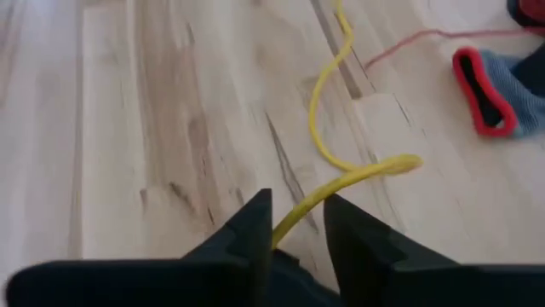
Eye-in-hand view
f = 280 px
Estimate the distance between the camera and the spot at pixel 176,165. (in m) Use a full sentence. From the look of it, the spot at pixel 176,165 is 0.212 m from the camera.
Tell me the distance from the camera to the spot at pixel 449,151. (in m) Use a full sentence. The spot at pixel 449,151 has a depth from the camera of 0.204 m.
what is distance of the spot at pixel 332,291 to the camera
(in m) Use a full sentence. Looking through the camera, the spot at pixel 332,291 is about 0.172 m away.
